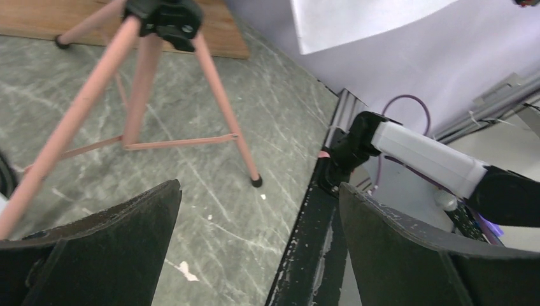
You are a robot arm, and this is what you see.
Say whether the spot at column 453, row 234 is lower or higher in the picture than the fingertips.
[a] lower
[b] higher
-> [a]
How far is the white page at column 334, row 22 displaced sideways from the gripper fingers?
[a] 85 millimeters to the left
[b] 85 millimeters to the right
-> [b]
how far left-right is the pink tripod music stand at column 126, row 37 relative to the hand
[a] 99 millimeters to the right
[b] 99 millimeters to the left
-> [b]
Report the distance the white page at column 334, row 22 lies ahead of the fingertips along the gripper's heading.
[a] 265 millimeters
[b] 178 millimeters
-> [a]
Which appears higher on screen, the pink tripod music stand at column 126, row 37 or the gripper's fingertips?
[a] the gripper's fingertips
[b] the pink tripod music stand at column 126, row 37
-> [b]
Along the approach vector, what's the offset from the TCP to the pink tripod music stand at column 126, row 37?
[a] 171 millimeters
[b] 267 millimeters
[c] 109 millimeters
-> [c]
